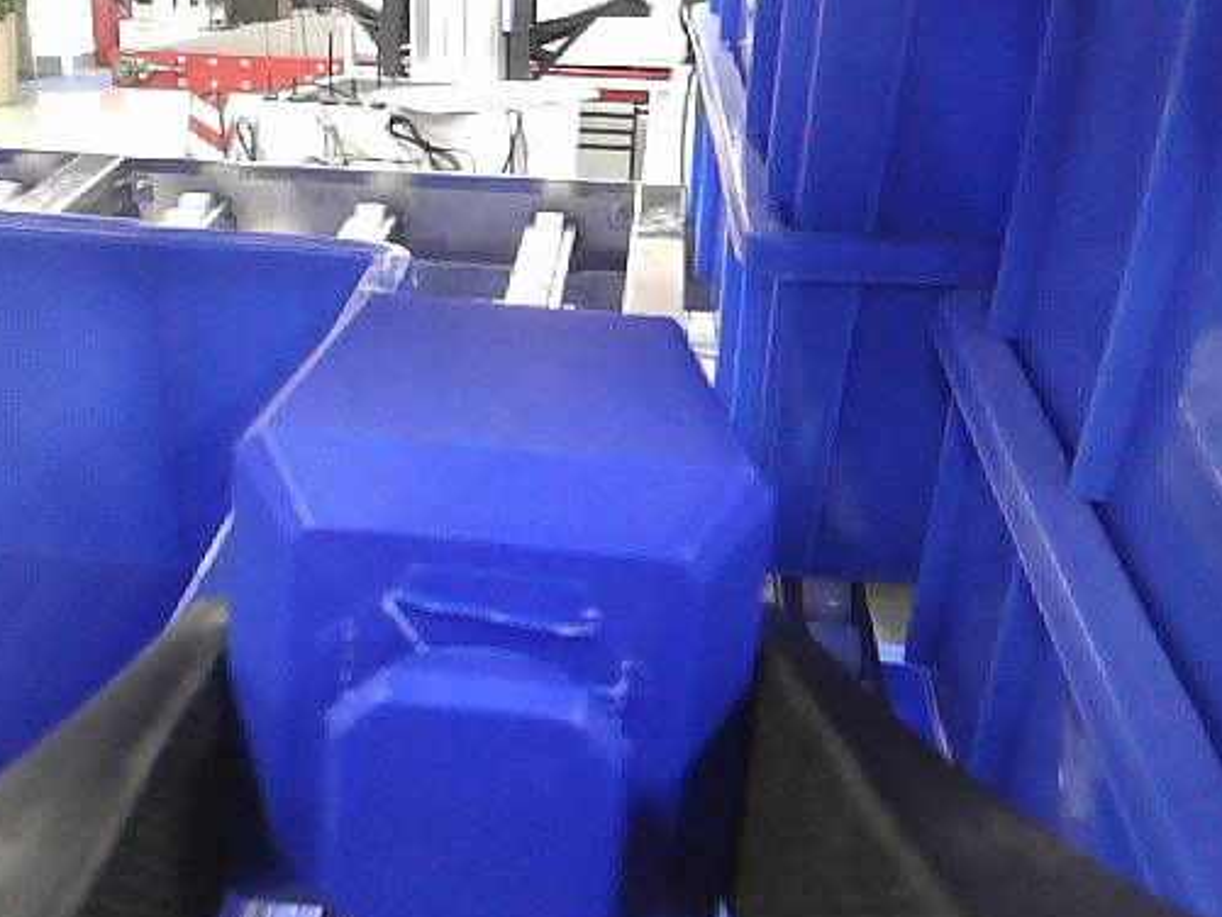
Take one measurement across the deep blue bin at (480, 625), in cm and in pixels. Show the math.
True size ≈ 4.3 cm
Edge pixels: (237, 604), (755, 650)
Size in the image = √((755 − 237)² + (650 − 604)²) = 520 px
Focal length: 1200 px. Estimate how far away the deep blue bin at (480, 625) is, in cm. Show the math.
Depth = focal length × true size / size in the image = 1200 × 4.3 / 520 = 9.9 cm
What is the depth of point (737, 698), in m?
0.099
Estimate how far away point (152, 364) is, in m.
0.508
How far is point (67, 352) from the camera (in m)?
0.512
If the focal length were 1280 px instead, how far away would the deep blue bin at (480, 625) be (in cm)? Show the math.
Depth = focal length × true size / size in the image = 1280 × 4.3 / 520 = 10.6 cm
